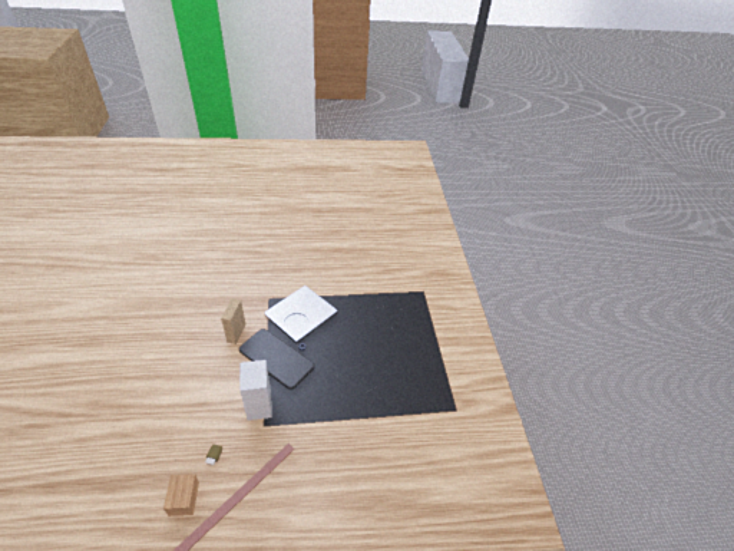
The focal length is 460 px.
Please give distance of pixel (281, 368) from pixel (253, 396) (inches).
4.8 in
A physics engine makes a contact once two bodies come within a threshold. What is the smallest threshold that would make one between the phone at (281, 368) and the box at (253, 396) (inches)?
0.8 in
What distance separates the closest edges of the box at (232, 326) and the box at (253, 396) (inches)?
4.5 in
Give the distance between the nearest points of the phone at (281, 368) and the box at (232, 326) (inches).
0.5 in
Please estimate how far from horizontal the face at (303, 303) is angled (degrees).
0 deg
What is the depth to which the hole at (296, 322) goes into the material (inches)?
0.2 in
